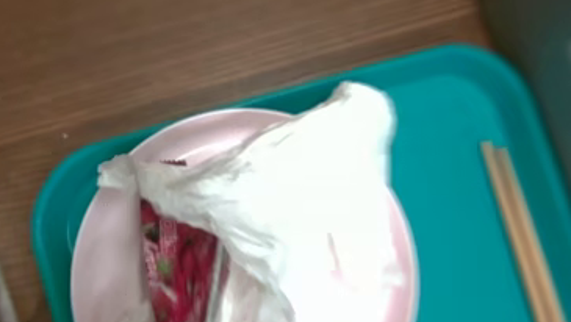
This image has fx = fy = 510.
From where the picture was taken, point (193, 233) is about 0.24 m away.
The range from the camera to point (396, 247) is 0.30 m.
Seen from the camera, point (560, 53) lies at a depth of 0.30 m.
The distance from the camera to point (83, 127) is 0.30 m.
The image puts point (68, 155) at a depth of 0.29 m.
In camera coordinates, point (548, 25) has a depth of 0.31 m.
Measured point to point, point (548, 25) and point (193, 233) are 0.24 m apart.
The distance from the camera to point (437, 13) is 0.35 m.
